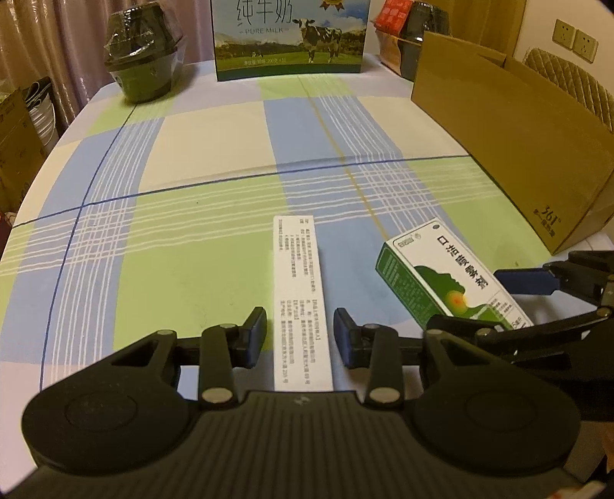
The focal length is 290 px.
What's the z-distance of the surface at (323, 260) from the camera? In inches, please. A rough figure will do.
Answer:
8 in
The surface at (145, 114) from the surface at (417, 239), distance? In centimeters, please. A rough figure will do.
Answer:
42 cm
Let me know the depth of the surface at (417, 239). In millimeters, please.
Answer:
187 mm
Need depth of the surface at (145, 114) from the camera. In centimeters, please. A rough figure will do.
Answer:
37 cm
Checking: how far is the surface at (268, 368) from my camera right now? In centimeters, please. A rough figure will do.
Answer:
16 cm
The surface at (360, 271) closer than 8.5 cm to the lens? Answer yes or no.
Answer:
No
